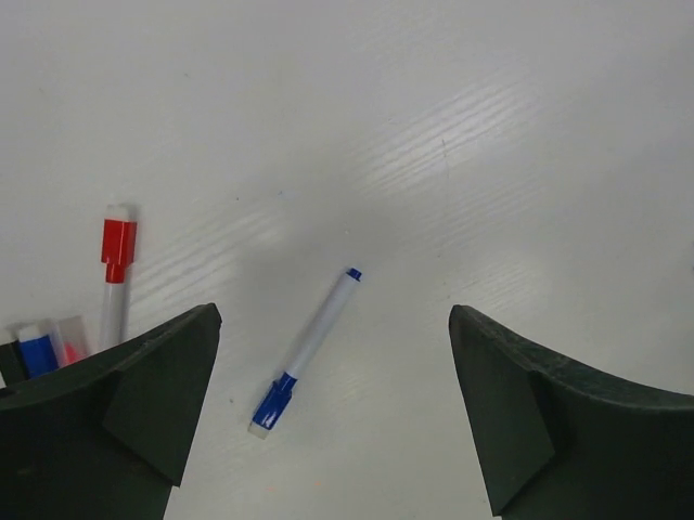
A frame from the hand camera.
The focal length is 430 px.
A ruler laid along the red cap near (119, 232) would read about 3 cm.
The red cap near (119, 232) sits 22 cm from the camera.
In this image, the depth of the blue cap near (278, 398) is roughly 24 cm.
